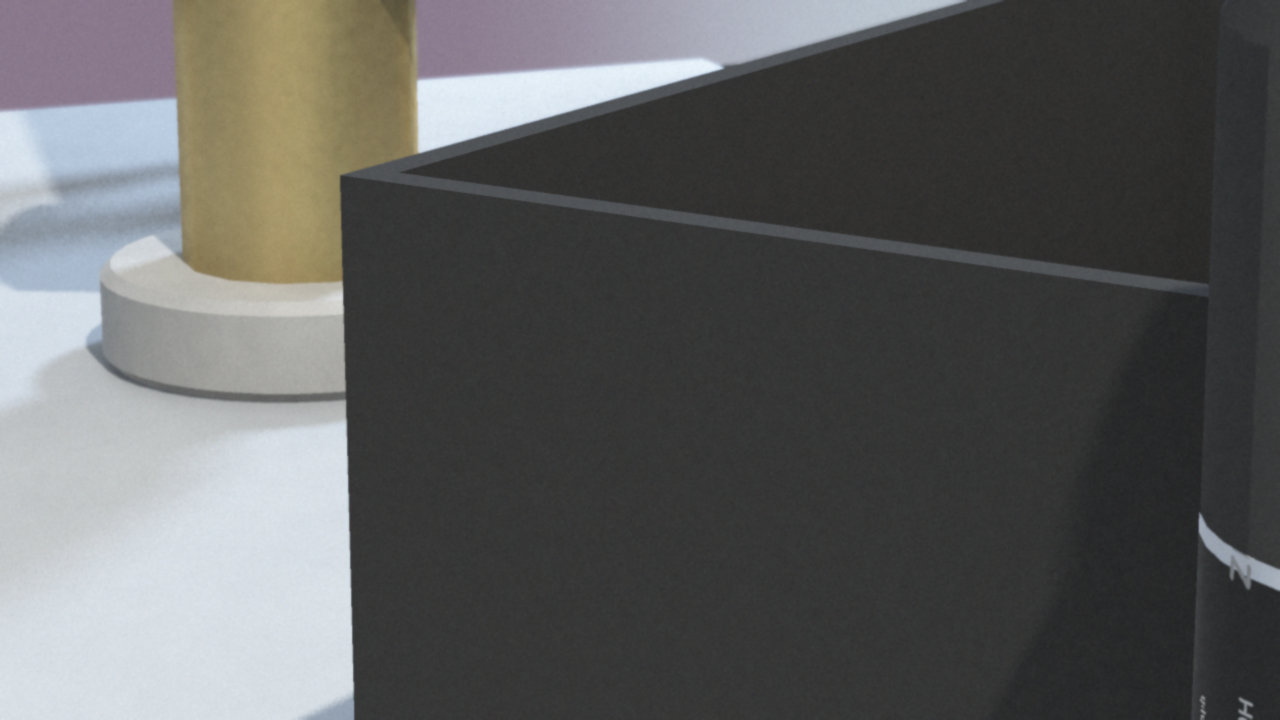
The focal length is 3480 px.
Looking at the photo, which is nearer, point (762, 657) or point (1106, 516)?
point (1106, 516)

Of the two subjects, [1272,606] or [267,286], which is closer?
[1272,606]

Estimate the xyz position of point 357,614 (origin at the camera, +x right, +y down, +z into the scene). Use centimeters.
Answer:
(-6.0, 5.4, 74.1)

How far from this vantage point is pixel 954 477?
651 millimetres

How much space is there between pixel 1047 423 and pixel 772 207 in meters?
0.221

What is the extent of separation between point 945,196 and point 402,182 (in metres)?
0.249

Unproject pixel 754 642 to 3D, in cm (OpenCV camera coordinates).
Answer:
(2.3, 5.6, 68.5)

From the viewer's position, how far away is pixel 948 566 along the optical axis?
25.82 inches

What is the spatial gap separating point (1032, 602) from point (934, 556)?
0.85 inches

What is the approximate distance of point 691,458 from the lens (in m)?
0.684

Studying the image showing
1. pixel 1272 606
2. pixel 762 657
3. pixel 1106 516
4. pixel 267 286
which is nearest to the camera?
pixel 1272 606

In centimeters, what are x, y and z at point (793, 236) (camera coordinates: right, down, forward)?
(2.9, -2.3, 66.1)

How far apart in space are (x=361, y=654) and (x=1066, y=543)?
0.571 feet

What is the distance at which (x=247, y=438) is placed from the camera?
1141 millimetres

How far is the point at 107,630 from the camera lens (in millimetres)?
958

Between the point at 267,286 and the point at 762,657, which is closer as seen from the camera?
the point at 762,657

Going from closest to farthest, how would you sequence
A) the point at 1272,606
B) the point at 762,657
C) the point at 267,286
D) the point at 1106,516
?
the point at 1272,606 → the point at 1106,516 → the point at 762,657 → the point at 267,286

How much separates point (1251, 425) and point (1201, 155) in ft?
1.756

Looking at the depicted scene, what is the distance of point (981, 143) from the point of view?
936 mm

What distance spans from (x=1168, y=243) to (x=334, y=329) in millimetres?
293

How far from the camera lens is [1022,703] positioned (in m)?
0.653

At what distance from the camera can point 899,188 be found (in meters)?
0.901

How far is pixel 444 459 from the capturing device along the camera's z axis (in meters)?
0.718
